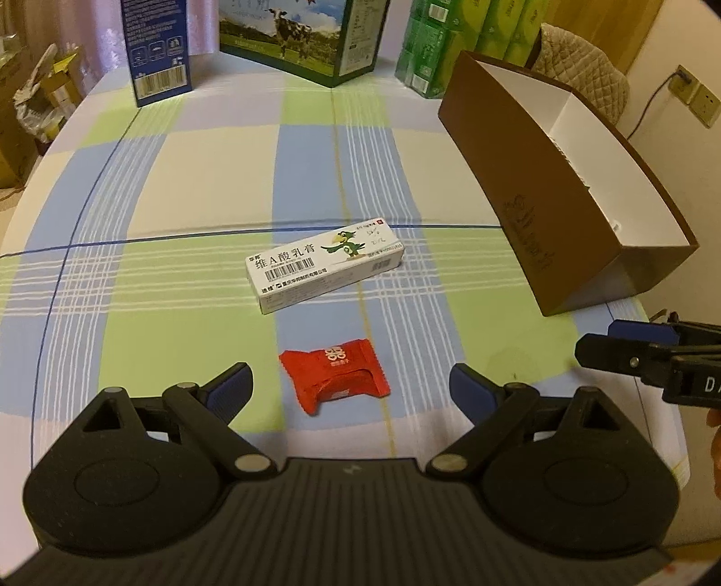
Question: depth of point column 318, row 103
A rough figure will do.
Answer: Looks like 42 centimeters.

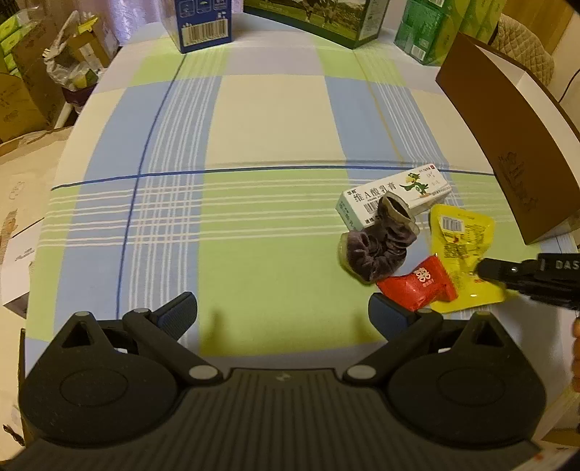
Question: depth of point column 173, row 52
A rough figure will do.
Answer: Looks like 36 centimeters.

